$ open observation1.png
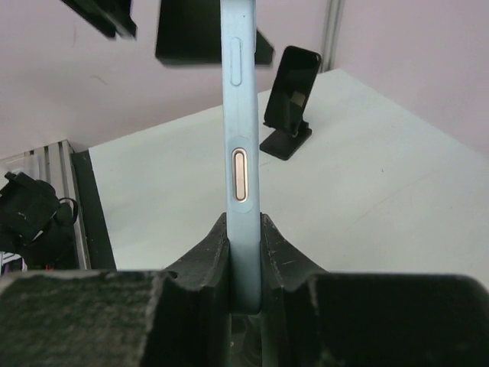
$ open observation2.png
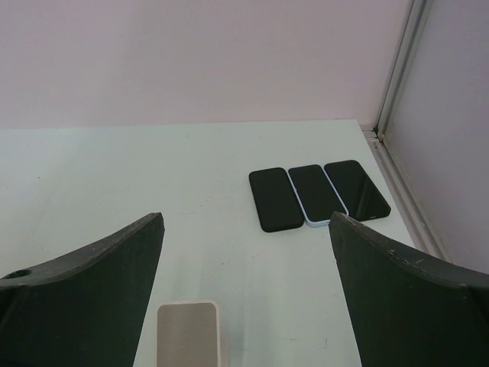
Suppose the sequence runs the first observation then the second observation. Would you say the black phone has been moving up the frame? no
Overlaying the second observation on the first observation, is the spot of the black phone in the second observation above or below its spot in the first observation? below
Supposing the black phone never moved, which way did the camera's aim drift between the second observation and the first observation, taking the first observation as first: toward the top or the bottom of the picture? the top
